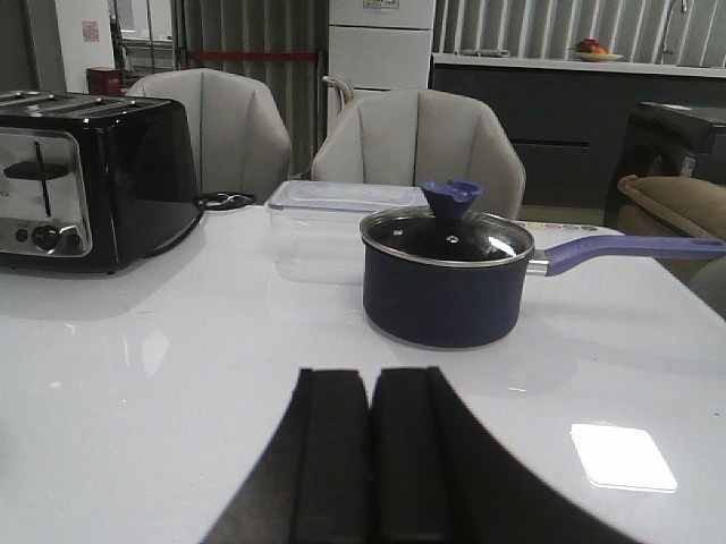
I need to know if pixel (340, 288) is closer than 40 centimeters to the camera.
no
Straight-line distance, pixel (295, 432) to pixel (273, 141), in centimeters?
148.6 centimeters or so.
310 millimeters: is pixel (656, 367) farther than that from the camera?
yes
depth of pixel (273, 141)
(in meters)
1.521 meters, roughly.
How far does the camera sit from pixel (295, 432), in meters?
Estimated at 0.093 meters.
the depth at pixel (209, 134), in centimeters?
Its depth is about 159.3 centimeters.
